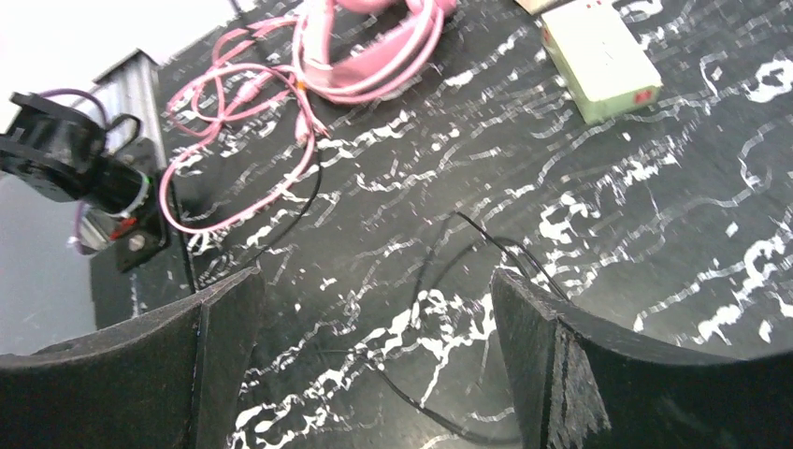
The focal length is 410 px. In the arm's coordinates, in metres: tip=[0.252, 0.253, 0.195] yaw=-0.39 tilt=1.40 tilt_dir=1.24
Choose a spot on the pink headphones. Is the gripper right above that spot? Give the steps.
Pink headphones: at (356, 79)
Going straight down, the gripper lands at: (465, 365)
Gap right in the image ≈ -0.083 m
Gap up in the image ≈ 0.294 m
Image right, in the arm's axes = (cos(yaw), sin(yaw)) = (cos(-0.39), sin(-0.39)) = (0.925, -0.380)
Image up, in the arm's axes = (-sin(yaw), cos(yaw)) = (0.380, 0.925)
Move = gap right × image right + gap up × image up = -0.083 × (0.925, -0.380) + 0.294 × (0.380, 0.925) = (0.035, 0.303) m
New position = tip + move = (0.252, 0.253) + (0.035, 0.303) = (0.287, 0.556) m
Distance to move = √(0.035² + 0.303²) = 0.305 m
Lined up (within 0.02 m)? 0.305 ≥ 0.02, so no
